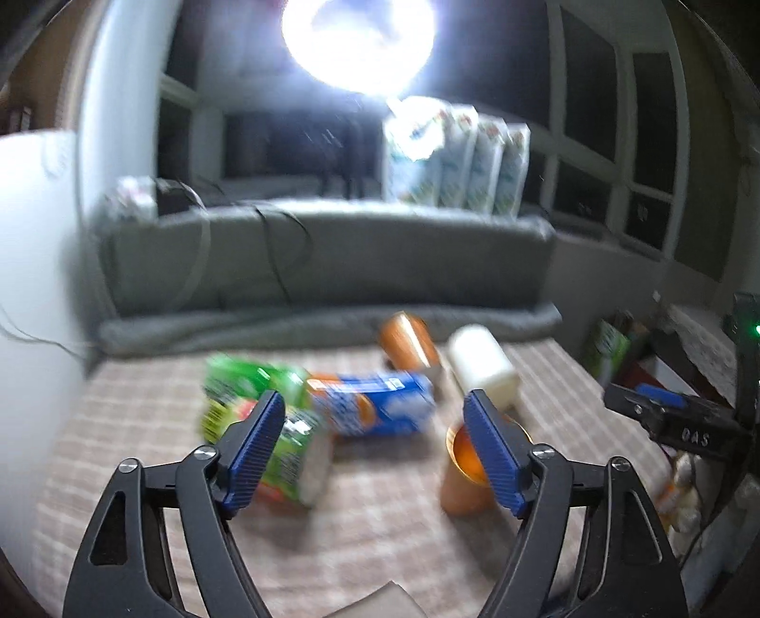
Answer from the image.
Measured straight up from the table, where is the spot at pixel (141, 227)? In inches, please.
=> It's 7.6 in up.
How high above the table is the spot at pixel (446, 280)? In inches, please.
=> It's 3.4 in up.
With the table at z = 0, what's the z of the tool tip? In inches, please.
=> I'd estimate 6.5 in.
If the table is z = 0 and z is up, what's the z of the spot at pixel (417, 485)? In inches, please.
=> Its height is 0.0 in.
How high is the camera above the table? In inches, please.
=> It's 10.2 in up.
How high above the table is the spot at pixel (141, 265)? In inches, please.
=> Its height is 5.1 in.
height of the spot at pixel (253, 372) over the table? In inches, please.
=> Its height is 2.3 in.
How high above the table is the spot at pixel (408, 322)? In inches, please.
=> It's 2.6 in up.
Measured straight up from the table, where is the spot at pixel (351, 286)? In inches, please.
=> Its height is 3.0 in.
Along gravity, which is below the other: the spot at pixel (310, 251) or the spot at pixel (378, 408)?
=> The spot at pixel (378, 408) is lower.
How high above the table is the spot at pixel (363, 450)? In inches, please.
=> It's 0.0 in up.
